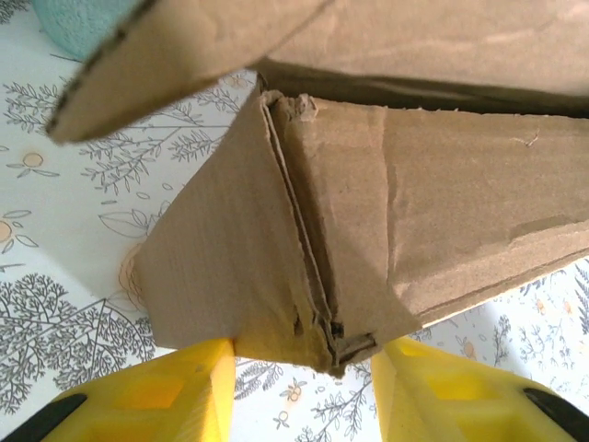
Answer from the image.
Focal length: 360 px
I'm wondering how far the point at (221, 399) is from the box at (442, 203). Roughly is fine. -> About 7 centimetres
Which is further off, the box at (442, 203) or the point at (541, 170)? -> The point at (541, 170)
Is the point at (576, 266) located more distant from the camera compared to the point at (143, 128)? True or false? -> True
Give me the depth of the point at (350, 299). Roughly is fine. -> About 7 centimetres
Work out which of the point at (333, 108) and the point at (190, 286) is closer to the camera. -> The point at (333, 108)
